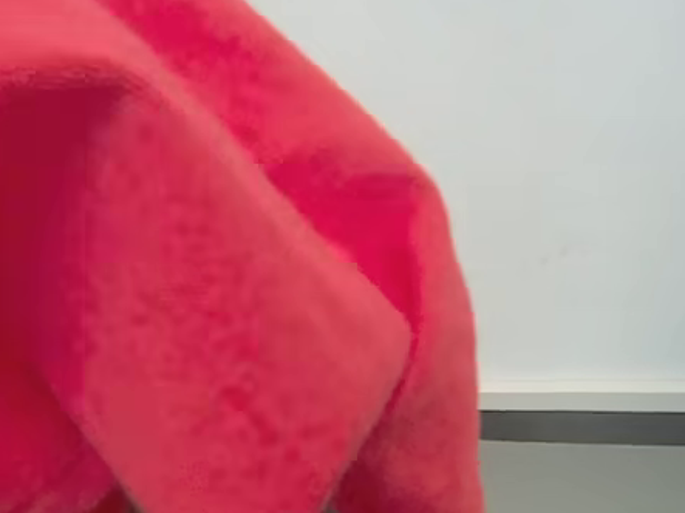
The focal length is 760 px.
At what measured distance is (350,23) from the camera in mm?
544

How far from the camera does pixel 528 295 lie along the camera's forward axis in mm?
631

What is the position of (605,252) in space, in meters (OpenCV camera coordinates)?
(0.196, -0.001, 0.599)

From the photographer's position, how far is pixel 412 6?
532 millimetres

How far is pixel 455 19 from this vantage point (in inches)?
20.93

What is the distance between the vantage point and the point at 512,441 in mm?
704

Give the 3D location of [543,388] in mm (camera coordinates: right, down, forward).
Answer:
(175, 116, 672)

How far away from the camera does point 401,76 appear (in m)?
0.556

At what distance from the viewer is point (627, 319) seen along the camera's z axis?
0.626 m

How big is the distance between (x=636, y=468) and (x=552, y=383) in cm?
10.0

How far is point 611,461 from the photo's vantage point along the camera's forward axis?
2.186ft

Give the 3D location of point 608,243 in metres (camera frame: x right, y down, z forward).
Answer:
(0.197, -0.007, 0.594)

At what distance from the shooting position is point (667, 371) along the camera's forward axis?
64.4cm
